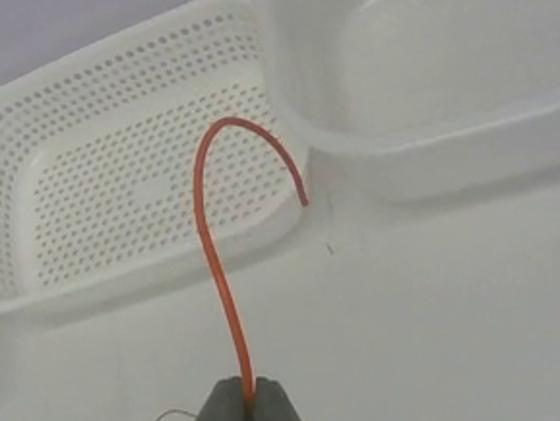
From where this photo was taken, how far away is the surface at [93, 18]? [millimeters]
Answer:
about 741 millimeters
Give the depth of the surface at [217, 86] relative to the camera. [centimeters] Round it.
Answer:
about 76 centimeters
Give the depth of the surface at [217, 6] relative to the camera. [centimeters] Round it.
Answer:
about 70 centimeters
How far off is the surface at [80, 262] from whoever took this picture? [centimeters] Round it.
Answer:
about 73 centimeters
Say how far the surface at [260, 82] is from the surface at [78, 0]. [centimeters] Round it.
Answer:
about 19 centimeters
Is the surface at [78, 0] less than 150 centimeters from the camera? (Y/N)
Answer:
Y
